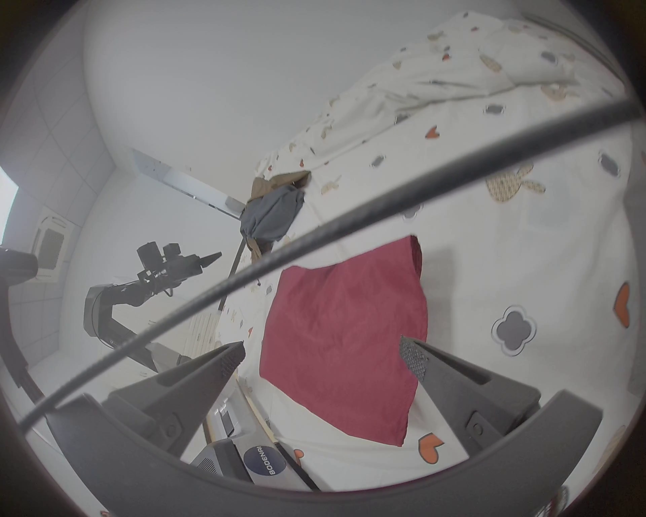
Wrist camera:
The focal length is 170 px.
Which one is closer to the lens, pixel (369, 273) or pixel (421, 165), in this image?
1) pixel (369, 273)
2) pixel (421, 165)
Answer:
1
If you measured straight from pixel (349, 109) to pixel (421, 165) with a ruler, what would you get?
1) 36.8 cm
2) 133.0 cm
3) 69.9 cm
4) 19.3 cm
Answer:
1
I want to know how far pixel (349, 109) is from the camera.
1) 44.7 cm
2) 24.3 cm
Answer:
1
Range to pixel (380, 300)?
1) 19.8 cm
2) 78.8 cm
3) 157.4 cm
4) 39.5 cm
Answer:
1
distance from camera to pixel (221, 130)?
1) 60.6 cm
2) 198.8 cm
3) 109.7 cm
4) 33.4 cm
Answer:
3
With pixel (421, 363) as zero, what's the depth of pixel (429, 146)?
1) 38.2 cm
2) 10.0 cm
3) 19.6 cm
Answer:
3
